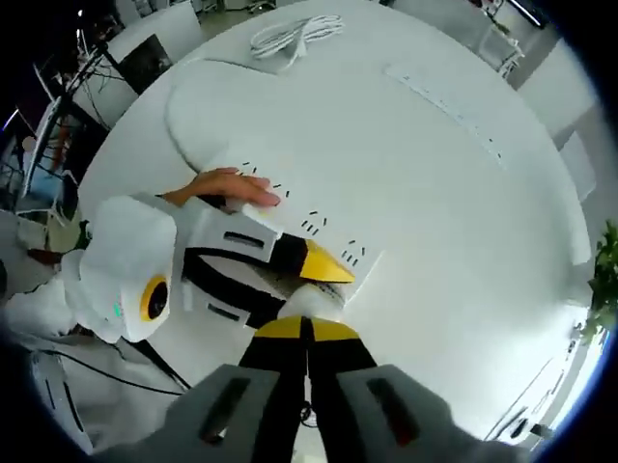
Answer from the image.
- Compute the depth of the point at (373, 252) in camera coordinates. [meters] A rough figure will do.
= 0.19
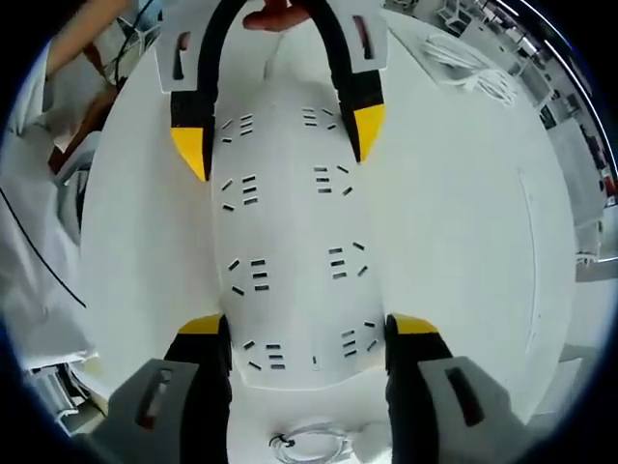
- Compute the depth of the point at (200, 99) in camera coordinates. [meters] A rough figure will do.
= 0.08
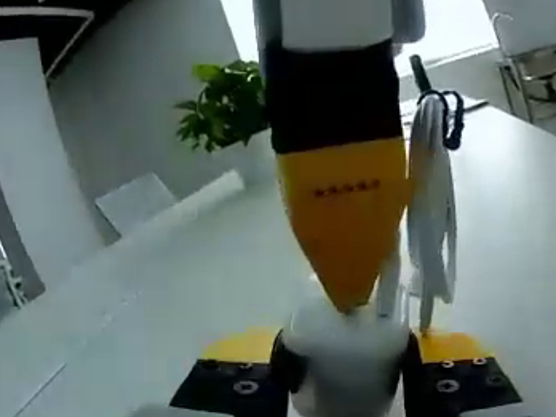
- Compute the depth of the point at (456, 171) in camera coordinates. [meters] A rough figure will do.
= 0.36
